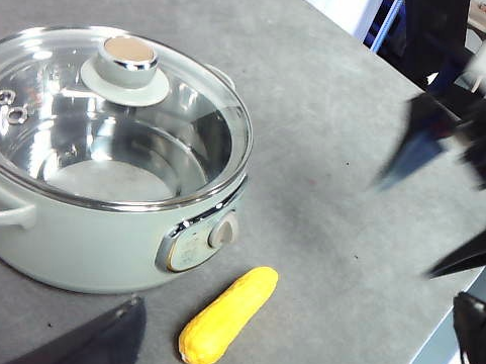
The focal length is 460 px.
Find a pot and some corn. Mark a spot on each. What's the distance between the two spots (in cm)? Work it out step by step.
Pot: at (82, 248), depth: about 35.9 cm
Corn: at (227, 316), depth: about 42.9 cm
Offset in the image plane: about 12.3 cm
Depth offset = 42.9 - 35.9 = 7.0 cm
Straight-line distance = sqrt(offset in the image plane^2 + depth offset^2) = sqrt(12.3^2 + 7.0^2) = 14.2 cm
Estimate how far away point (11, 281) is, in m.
0.413
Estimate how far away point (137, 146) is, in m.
0.523
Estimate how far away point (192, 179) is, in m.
0.519
